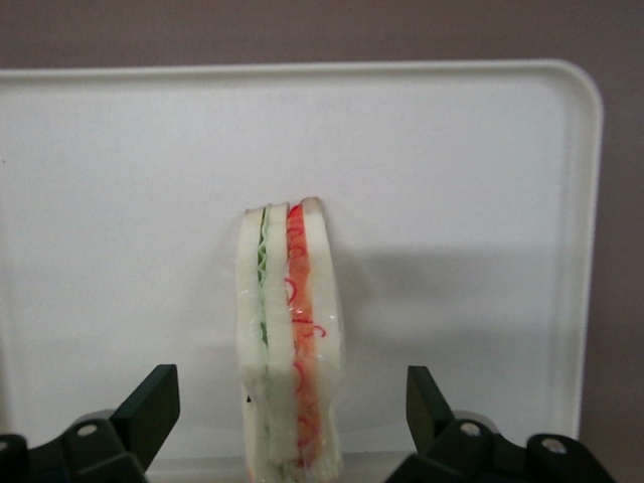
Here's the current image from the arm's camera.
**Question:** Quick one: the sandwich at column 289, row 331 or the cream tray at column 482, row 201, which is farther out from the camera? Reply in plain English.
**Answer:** Between the cream tray at column 482, row 201 and the sandwich at column 289, row 331, the one lying at greater depth is the cream tray.

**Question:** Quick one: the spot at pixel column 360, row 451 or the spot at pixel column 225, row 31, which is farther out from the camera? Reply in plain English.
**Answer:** Between the spot at pixel column 225, row 31 and the spot at pixel column 360, row 451, the one lying at greater depth is the spot at pixel column 360, row 451.

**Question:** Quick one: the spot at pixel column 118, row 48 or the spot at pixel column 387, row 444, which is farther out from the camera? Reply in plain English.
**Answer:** Between the spot at pixel column 387, row 444 and the spot at pixel column 118, row 48, the one lying at greater depth is the spot at pixel column 387, row 444.

